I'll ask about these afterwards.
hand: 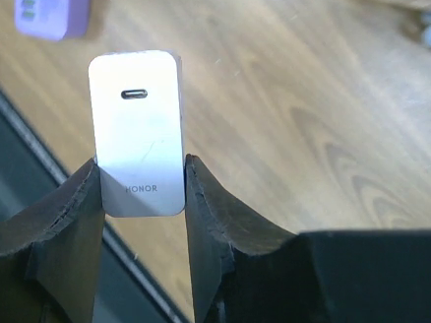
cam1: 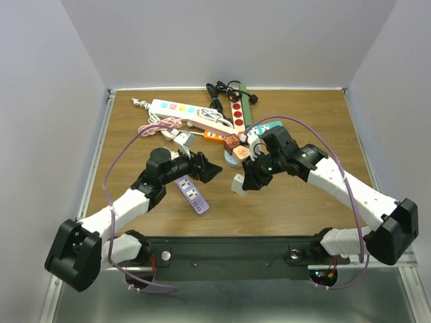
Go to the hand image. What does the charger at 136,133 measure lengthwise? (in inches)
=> 2.2 inches
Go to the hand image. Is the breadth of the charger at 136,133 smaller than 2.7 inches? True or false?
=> True
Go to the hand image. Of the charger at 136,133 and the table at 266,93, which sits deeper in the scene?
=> The table
